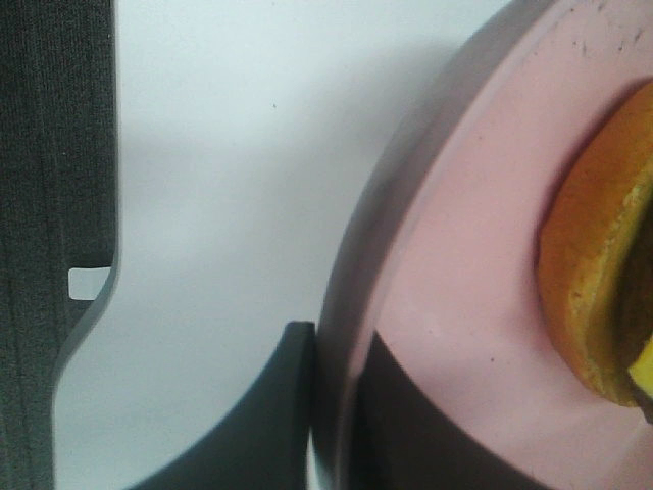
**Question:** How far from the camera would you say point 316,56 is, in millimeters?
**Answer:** 209

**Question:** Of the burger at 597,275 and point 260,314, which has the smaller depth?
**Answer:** burger at 597,275

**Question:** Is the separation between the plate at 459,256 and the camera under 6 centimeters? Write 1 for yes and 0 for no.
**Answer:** 0

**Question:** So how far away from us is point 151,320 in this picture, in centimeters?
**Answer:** 21.3

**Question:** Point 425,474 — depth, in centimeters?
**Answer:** 6.2

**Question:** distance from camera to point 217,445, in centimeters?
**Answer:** 6.9

